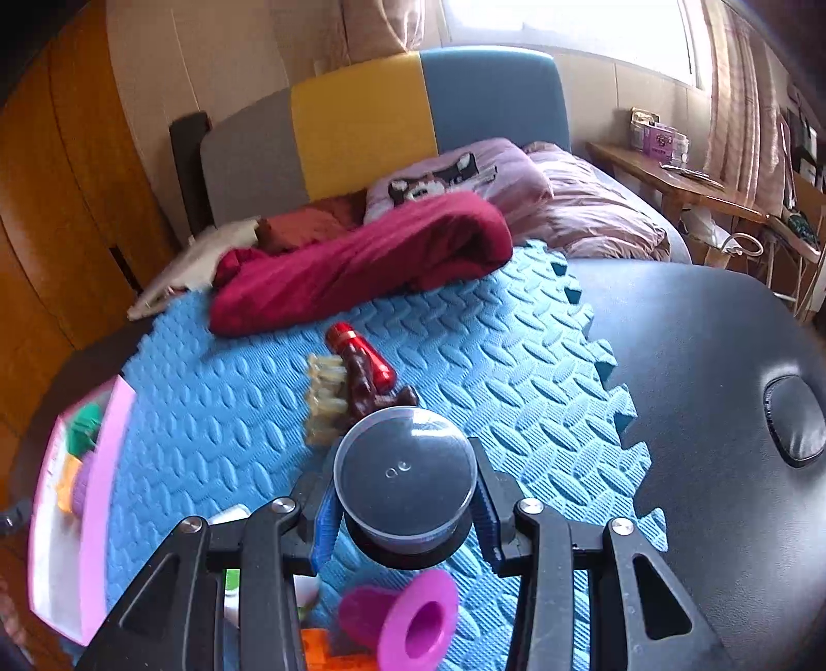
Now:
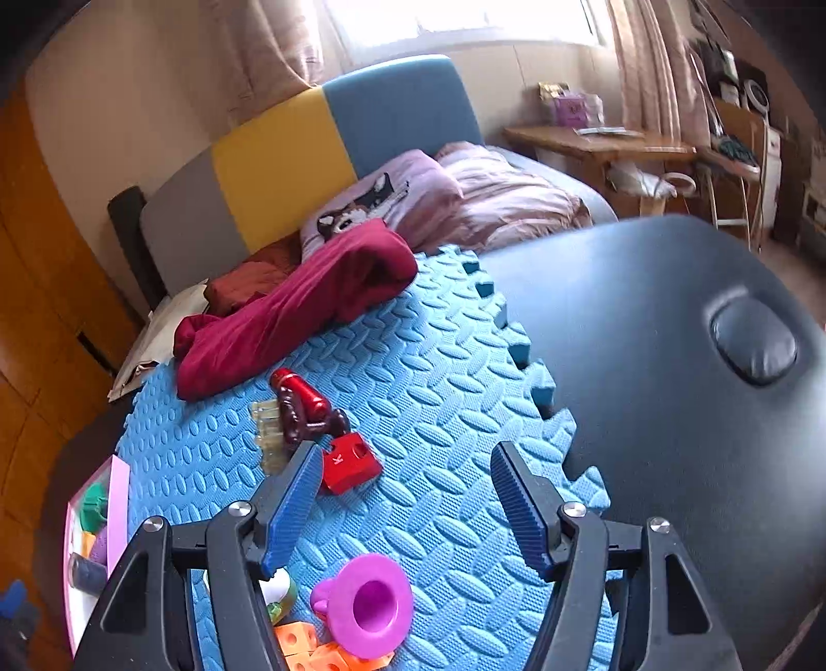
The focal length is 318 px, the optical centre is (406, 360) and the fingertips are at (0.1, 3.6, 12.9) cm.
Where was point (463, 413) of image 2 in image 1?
[544, 422]
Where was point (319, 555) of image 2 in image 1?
[353, 553]
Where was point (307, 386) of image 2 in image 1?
[372, 351]
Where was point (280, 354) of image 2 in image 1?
[339, 308]
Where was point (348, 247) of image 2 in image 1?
[447, 211]
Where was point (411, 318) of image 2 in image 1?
[495, 305]
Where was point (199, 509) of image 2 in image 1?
[207, 461]
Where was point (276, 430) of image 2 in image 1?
[331, 394]
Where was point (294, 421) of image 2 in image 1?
[363, 390]
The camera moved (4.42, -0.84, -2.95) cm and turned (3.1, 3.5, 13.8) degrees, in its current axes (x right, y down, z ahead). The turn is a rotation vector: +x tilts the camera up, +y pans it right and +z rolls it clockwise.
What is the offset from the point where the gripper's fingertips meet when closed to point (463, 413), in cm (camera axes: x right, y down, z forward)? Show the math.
Same point in image 1: (544, 422)
Lens distortion: too large to triangulate
Estimated depth ≈ 21.5 cm
Right of the camera = (x − centre x) × depth ÷ focal length = (463 − 406) × 21.5 ÷ 318 = 3.9 cm
Down from the camera = (y − centre y) × depth ÷ focal length = (413 − 360) × 21.5 ÷ 318 = 3.6 cm
Offset = (right, down, depth) − fingertips = (3.9, 3.6, 21.5) − (0.1, 3.6, 12.9) = (3.8, 0.0, 8.6) cm
Is that point where the fingertips would close? no
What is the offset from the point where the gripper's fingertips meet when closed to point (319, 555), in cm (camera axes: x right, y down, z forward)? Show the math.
Same point in image 1: (353, 553)
Lens distortion: too large to triangulate
Estimated depth ≈ 17.1 cm
Right of the camera ≈ -5.6 cm
Down from the camera ≈ 12.6 cm
Offset = (right, down, depth) − fingertips = (-5.6, 12.6, 17.1) − (0.1, 3.6, 12.9) = (-5.7, 9.0, 4.2) cm
Is that point where the fingertips would close? no
